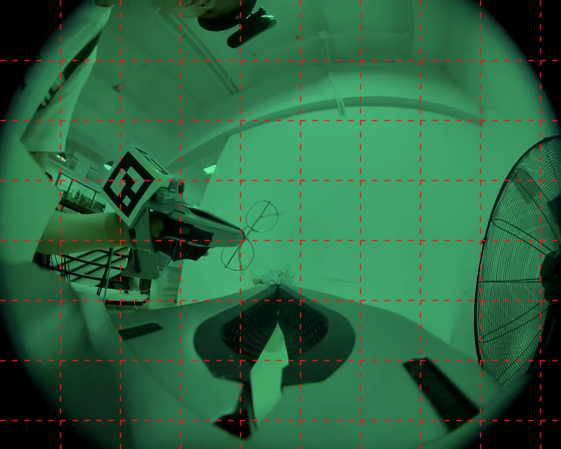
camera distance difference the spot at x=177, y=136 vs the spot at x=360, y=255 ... 1459 millimetres
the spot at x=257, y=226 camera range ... 620 millimetres
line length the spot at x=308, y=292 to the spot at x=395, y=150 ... 717 millimetres
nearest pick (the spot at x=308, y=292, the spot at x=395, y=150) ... the spot at x=308, y=292
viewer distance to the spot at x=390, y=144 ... 463 millimetres
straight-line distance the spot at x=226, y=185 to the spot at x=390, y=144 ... 941 millimetres
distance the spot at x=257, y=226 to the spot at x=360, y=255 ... 451 millimetres
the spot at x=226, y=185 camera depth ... 815 millimetres
